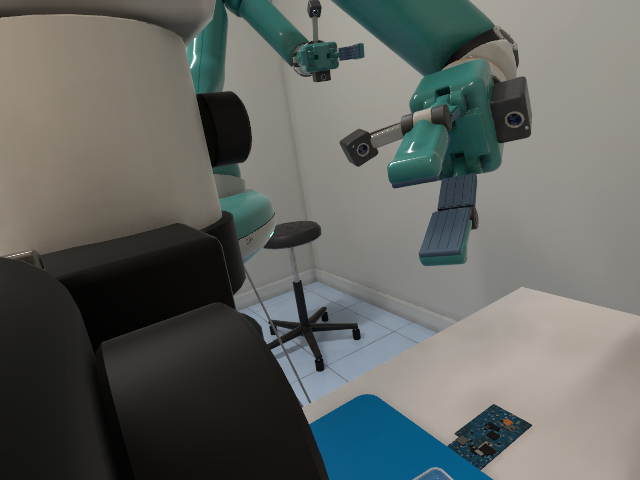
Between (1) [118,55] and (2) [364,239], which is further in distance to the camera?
(2) [364,239]

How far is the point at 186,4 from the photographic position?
11.5 cm

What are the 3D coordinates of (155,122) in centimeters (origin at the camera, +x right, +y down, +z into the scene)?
(-4.7, -3.4, 11.4)

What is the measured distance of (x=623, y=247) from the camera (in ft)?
3.69

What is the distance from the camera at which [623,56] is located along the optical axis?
3.314ft

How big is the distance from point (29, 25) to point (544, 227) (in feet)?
4.78

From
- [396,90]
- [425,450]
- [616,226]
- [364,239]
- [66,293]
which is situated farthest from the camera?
[364,239]

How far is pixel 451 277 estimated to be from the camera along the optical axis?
1707mm

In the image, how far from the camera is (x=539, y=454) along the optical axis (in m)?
0.26

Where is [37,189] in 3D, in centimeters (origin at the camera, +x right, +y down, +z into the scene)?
(-7.4, -1.3, 10.3)

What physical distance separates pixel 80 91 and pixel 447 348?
1.246 ft

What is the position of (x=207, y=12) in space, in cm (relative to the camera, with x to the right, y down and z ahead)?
(-3.5, -7.0, 12.1)

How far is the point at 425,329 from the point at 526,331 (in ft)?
5.14

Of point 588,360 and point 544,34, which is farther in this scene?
point 544,34

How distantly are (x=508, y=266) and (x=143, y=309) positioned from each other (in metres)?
1.56

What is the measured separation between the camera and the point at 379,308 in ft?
7.21

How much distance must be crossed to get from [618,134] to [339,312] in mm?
1522

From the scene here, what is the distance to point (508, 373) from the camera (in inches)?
13.54

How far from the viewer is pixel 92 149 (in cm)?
10.4

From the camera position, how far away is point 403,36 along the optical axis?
349mm

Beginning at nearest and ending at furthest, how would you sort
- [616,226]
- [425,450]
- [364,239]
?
[425,450] < [616,226] < [364,239]

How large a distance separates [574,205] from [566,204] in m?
0.02

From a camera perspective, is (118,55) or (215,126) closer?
(118,55)
